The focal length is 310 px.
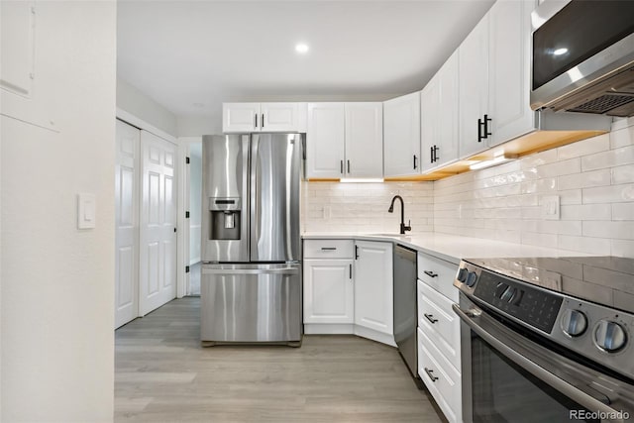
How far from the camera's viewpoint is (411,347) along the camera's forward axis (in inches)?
81.2

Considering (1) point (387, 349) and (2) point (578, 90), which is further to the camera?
(1) point (387, 349)

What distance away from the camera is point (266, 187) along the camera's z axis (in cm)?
271

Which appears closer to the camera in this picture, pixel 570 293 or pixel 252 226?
pixel 570 293

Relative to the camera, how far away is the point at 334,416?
174 cm

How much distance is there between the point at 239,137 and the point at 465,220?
2.04 metres

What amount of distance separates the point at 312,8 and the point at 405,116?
129 centimetres

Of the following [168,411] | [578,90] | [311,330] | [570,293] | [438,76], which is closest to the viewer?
[570,293]

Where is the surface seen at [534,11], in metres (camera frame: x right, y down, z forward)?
(0.85, -0.78, 1.23)

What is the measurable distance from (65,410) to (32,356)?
0.22 m

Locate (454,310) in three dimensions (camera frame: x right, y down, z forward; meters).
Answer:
(0.57, 0.41, 1.31)

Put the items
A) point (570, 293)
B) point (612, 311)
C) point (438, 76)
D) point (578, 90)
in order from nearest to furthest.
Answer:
point (612, 311)
point (570, 293)
point (578, 90)
point (438, 76)

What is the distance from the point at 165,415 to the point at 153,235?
2.32 m

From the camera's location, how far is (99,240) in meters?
0.99

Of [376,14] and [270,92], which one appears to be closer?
[376,14]

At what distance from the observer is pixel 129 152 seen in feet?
10.7

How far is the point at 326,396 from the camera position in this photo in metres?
1.93

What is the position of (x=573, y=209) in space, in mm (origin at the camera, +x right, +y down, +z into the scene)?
(1238, -10, 1515)

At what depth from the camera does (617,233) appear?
4.25 ft

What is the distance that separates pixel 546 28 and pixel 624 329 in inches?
42.2

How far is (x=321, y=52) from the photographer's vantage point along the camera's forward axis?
2.56m

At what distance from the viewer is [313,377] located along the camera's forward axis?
215 cm

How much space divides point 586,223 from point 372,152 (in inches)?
74.7
